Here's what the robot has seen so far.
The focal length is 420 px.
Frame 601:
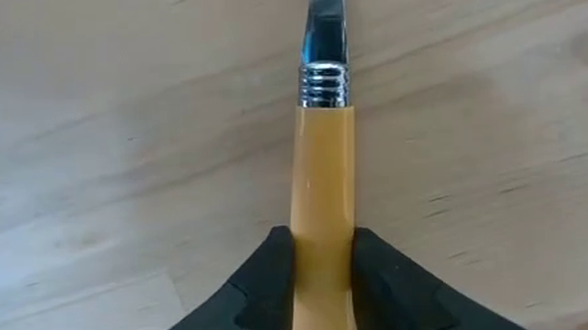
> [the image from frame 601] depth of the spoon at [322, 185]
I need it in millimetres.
95 mm.
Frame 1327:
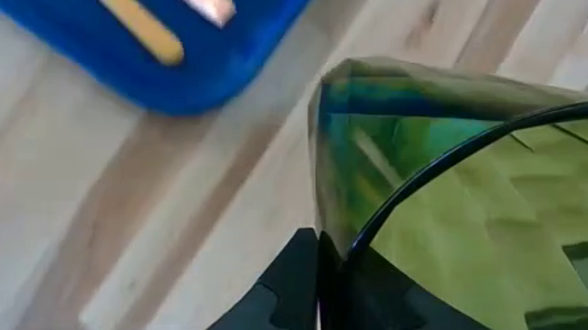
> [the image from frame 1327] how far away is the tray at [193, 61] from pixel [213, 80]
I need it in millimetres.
19 mm.
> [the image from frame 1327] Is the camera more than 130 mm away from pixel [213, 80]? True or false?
True.
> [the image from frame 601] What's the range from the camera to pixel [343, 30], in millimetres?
90 mm.
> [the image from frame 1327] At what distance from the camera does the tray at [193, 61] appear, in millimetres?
310 mm.
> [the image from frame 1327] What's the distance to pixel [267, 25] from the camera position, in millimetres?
320 mm.
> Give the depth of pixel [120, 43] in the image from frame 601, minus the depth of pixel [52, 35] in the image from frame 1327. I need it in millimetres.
-174 mm.
